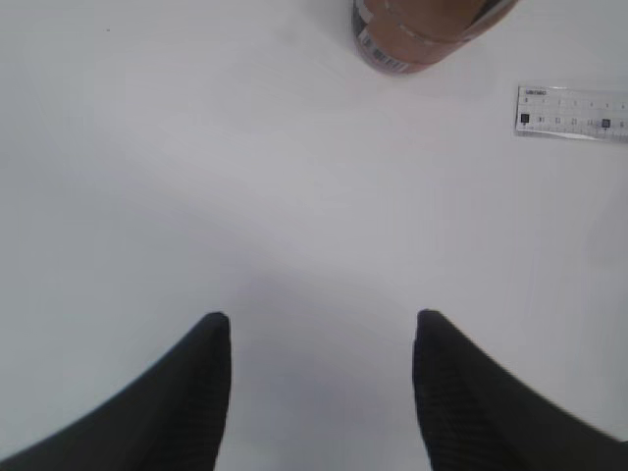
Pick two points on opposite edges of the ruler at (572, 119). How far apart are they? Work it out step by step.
Actual size: about 2.8 cm
Opposite edges: (571, 137), (574, 89)
Size in pixels = sqrt((574 - 571)^2 + (137 - 89)^2) = 48 px
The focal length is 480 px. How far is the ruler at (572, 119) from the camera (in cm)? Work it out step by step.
Distance from the camera = focal length * actual size / size in pixels = 480 * 2.8 / 48 = 28.0 cm
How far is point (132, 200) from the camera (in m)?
0.242
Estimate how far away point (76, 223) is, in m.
0.237
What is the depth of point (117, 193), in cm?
24.0
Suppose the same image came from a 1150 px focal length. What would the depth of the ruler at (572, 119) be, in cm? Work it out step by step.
Distance from the camera = focal length * actual size / size in pixels = 1150 * 2.8 / 48 = 67.1 cm
